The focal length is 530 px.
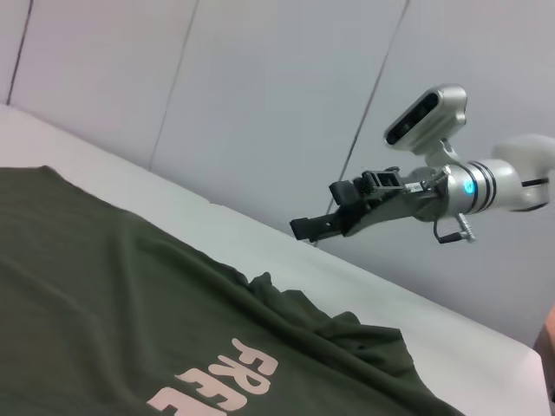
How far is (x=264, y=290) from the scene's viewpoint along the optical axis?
56.4 cm

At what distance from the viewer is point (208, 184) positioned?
1008mm

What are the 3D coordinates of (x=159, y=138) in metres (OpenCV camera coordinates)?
(-0.218, -0.144, 1.036)

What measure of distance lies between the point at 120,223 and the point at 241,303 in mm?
207

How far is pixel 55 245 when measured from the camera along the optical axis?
1.762 feet

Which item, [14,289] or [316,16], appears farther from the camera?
[316,16]

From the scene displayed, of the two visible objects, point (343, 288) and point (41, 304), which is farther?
point (343, 288)

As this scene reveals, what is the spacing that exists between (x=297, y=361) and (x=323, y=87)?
563 millimetres

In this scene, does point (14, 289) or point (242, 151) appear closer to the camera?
point (14, 289)

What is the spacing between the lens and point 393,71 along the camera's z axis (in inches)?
34.13

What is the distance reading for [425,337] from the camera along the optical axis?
66.9 cm

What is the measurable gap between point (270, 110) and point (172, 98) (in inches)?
8.08

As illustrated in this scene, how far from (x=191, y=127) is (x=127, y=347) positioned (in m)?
0.665

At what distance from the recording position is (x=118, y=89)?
3.464 feet

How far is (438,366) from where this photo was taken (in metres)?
0.594

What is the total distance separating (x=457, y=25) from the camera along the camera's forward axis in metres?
0.827

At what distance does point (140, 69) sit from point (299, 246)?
47.3cm

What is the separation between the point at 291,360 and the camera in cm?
46.9

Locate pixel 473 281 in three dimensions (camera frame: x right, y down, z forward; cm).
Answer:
(32.5, 11.2, 85.5)

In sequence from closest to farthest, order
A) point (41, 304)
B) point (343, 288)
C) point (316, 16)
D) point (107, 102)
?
point (41, 304), point (343, 288), point (316, 16), point (107, 102)

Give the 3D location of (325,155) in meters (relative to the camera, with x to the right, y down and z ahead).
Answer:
(0.094, -0.098, 0.920)

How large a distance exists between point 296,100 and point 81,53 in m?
0.466

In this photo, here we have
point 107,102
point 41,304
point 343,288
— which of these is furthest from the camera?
point 107,102
